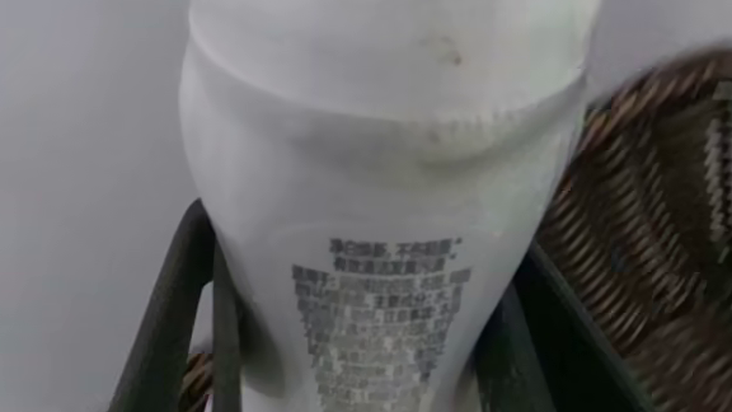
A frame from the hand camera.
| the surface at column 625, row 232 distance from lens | 31.3 centimeters |
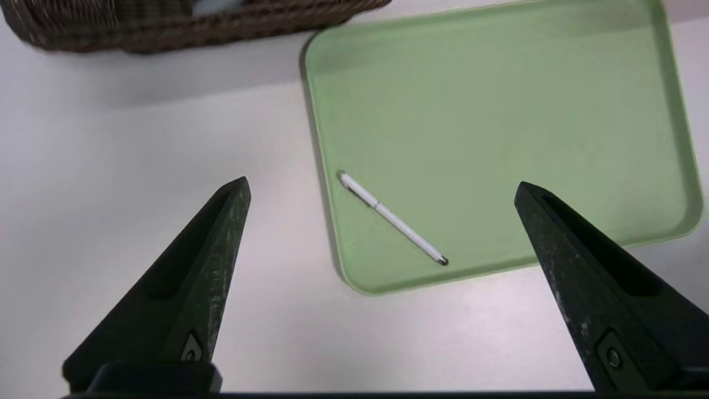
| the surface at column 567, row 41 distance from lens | 38.2 centimeters |
